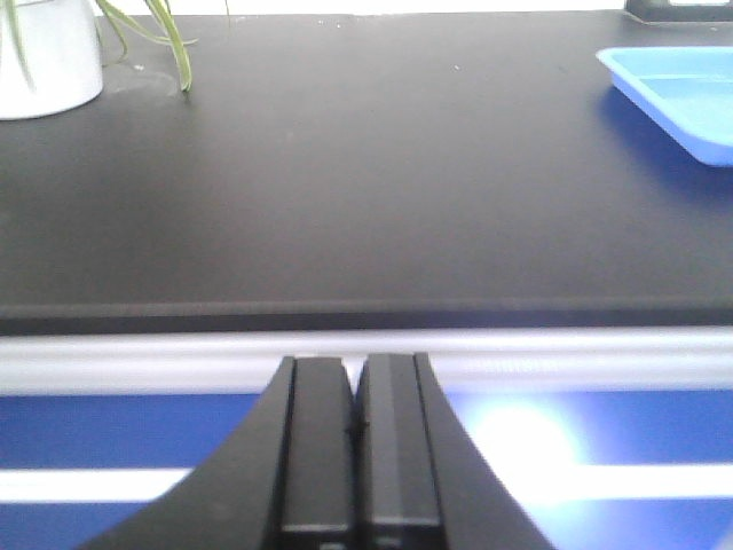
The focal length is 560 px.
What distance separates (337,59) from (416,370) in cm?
68.0

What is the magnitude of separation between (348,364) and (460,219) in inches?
6.24

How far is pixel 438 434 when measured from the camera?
89 millimetres

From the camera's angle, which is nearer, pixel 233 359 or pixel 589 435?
pixel 233 359

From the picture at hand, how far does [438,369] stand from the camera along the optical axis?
1.065ft

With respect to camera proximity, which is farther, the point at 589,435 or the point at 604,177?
the point at 604,177

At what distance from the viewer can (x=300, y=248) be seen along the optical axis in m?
0.376

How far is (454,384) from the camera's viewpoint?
1.156 feet

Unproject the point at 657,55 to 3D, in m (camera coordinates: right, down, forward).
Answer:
(0.332, -0.213, 0.623)

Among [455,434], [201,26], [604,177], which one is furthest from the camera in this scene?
[201,26]

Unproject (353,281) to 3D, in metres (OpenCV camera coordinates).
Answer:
(0.000, 0.019, 0.347)

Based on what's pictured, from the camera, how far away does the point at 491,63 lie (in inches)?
27.81

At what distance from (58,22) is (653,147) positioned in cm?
54.8

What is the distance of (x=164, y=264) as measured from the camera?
363mm

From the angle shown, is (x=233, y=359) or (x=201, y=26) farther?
(x=201, y=26)

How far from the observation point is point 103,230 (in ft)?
1.298

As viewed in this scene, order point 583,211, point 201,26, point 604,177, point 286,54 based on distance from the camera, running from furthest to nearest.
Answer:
point 201,26, point 286,54, point 604,177, point 583,211

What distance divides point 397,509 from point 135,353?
0.318 metres

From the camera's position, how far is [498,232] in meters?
0.389

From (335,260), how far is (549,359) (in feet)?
0.493

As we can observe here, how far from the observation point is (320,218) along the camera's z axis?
0.406 meters

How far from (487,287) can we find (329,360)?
9.57 inches

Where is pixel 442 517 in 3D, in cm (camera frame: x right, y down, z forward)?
(1.1, 3.3, 7.0)
